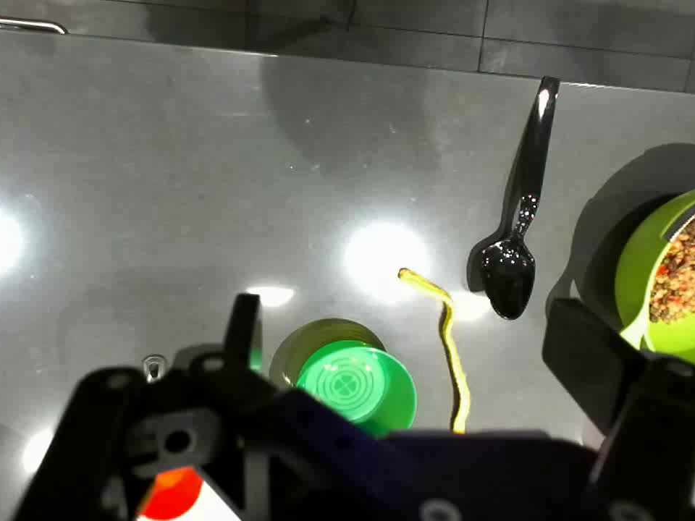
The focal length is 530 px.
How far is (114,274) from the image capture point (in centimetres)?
47.1

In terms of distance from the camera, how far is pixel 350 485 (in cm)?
7.5

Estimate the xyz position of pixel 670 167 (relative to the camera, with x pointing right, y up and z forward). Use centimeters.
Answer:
(31.8, 9.2, 55.1)

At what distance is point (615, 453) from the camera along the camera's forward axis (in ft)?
0.28

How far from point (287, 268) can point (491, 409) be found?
0.27m

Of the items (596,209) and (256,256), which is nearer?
(256,256)

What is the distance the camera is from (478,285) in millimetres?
537

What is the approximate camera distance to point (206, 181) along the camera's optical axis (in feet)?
1.54

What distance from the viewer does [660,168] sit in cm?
55.0

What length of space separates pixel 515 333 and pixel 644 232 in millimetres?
150

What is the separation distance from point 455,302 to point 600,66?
1.28 metres

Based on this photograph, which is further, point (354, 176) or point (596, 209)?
point (596, 209)

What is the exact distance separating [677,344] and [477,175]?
286 mm

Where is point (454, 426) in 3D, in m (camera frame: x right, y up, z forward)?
(0.110, -0.173, 0.561)

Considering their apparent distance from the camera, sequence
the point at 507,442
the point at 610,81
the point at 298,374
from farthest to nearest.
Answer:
the point at 610,81
the point at 298,374
the point at 507,442

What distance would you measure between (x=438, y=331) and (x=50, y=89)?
16.41 inches

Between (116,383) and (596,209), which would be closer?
(116,383)

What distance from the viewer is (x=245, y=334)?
0.13 metres

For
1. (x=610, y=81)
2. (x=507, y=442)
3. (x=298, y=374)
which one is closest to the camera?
(x=507, y=442)

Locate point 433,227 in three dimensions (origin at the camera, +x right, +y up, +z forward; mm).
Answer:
(81, 32, 515)

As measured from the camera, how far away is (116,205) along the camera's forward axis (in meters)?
0.46

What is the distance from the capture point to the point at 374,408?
0.53 metres

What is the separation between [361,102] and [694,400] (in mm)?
410
